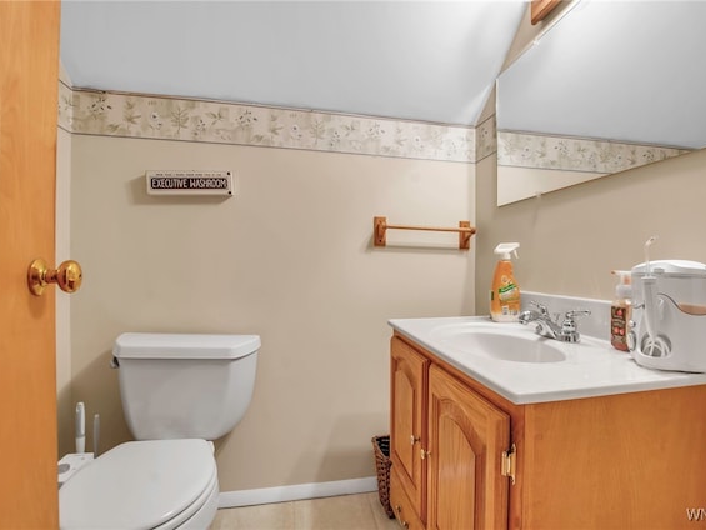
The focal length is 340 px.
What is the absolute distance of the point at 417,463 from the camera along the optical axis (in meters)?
1.01

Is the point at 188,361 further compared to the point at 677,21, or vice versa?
the point at 188,361

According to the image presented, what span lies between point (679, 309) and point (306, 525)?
1439 millimetres

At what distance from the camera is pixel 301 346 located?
1521 millimetres

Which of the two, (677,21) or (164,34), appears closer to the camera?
(677,21)

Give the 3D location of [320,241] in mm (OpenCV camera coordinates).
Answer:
(-141, -103, 1527)

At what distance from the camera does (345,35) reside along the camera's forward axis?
133 cm

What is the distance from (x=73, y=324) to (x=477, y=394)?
1.53 metres

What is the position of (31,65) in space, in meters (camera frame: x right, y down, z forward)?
(-0.46, -0.29, 0.51)

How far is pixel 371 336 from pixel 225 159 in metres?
1.00

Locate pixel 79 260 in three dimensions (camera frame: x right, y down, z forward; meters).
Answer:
(-1.09, -0.02, 1.40)

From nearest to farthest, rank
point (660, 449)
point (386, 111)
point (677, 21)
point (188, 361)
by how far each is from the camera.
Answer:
point (660, 449) → point (677, 21) → point (188, 361) → point (386, 111)

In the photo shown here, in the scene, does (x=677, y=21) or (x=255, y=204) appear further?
(x=255, y=204)

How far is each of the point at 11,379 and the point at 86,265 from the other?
1.12 m

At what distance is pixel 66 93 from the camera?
135 cm

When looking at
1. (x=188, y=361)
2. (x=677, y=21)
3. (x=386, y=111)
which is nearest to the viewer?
(x=677, y=21)

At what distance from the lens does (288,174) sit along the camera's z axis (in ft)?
4.93

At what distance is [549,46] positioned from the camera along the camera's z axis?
1184 mm

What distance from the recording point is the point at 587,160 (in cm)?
102

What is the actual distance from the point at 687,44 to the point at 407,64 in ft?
2.94

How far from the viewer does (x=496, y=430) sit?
60 cm

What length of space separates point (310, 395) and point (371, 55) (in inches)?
57.3

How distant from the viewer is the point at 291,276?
151 centimetres
